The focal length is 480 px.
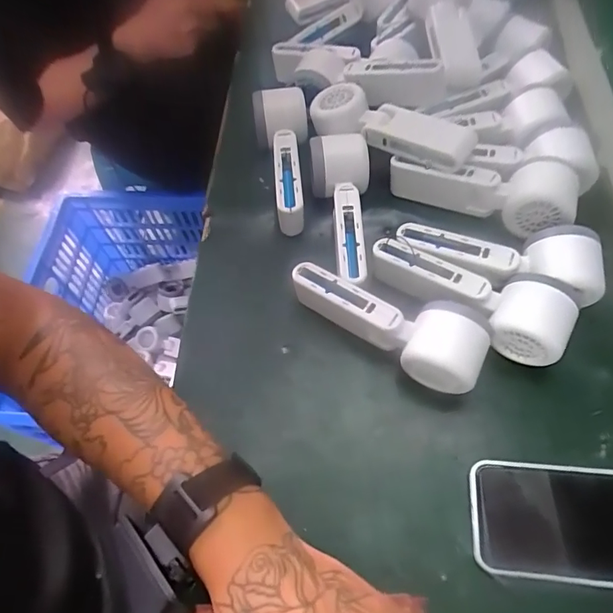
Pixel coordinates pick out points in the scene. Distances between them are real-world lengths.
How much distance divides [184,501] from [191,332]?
0.186 metres

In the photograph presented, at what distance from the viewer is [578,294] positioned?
370 millimetres

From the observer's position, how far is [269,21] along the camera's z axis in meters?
0.594

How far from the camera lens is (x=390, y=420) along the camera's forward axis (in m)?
0.374

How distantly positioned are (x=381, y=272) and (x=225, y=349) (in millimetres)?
157

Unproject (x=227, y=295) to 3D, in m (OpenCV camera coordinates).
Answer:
(-0.076, -0.011, 0.456)

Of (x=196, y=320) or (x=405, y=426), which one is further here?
(x=196, y=320)

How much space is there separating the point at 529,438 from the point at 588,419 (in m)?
0.048

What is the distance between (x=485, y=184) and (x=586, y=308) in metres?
0.134

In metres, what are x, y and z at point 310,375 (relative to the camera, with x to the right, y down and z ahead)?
(0.003, 0.058, 0.400)

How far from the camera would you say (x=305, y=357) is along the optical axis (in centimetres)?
40.7

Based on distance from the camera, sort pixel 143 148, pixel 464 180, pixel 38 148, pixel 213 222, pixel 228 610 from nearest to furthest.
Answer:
1. pixel 228 610
2. pixel 464 180
3. pixel 213 222
4. pixel 143 148
5. pixel 38 148

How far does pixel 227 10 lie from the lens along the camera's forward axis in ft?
1.878

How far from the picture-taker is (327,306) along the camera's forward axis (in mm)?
403

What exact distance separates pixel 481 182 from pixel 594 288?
130mm

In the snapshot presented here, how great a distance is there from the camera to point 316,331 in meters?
0.416

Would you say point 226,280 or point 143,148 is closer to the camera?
point 226,280

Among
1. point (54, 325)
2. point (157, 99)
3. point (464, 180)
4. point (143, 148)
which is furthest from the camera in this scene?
point (143, 148)

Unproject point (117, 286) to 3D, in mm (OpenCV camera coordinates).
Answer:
(-418, -45, 1051)

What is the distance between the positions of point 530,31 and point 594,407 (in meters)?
0.385

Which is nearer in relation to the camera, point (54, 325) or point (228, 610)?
point (228, 610)

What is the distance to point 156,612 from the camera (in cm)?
26.4

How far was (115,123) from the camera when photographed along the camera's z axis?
1.127 meters
